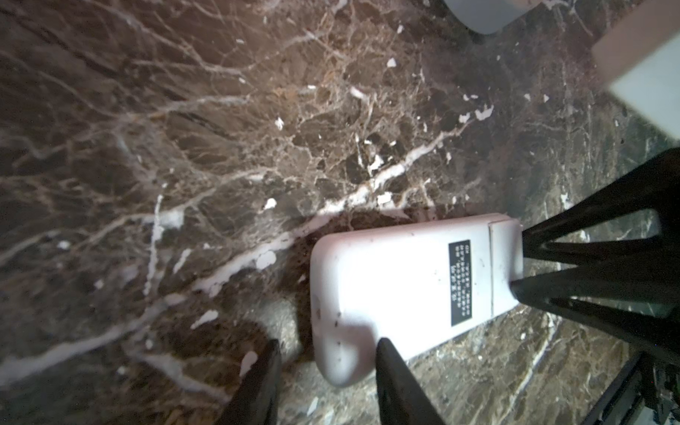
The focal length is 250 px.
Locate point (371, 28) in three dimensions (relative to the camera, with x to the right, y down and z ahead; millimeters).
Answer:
(16, -87, 127)

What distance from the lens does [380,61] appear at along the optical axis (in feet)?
0.424

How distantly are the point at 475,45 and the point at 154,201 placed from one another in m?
0.201

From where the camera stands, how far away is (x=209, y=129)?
0.089 metres

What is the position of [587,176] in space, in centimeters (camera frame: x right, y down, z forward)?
(23.0, -3.1, 24.7)

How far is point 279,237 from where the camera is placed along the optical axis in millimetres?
101

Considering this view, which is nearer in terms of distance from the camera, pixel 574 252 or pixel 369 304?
pixel 369 304

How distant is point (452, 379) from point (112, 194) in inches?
7.16

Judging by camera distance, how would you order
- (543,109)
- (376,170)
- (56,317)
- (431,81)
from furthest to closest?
(543,109) > (431,81) > (376,170) > (56,317)

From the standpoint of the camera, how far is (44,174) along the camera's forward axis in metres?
0.067

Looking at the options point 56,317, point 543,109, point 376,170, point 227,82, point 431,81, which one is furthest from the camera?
point 543,109

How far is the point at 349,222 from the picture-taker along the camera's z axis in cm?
11.8

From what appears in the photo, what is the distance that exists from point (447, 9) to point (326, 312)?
0.178m

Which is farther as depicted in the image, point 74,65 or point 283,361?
point 283,361

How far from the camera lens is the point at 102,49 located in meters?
0.074

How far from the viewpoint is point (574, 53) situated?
0.790 feet

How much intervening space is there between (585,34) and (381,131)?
0.913ft

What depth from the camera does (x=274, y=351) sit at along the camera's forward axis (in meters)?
0.085

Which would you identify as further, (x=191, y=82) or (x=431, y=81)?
(x=431, y=81)

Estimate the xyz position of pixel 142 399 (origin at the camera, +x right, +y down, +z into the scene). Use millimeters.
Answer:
(-63, 56, 78)

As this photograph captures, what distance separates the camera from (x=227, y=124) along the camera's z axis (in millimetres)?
92

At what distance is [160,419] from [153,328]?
0.093ft

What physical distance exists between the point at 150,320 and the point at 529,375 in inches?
9.39
